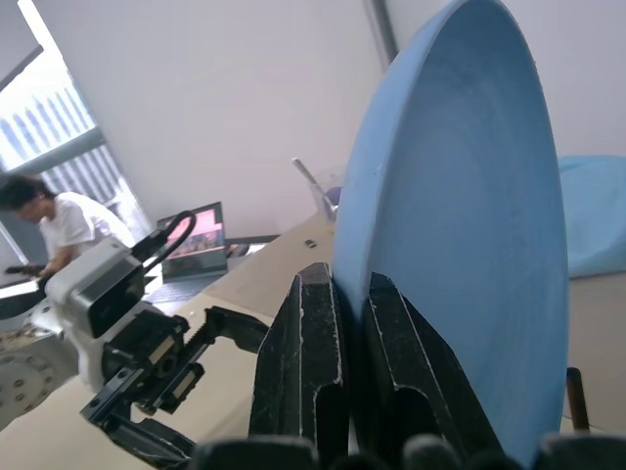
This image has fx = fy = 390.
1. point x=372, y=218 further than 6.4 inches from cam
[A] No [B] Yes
A
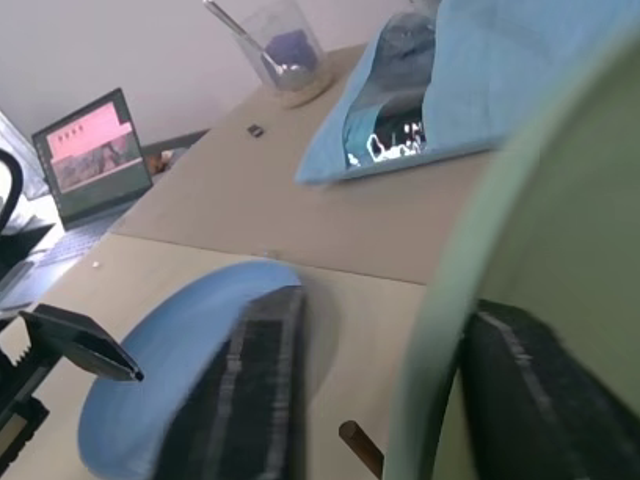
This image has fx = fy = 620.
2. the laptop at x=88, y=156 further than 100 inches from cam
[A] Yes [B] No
B
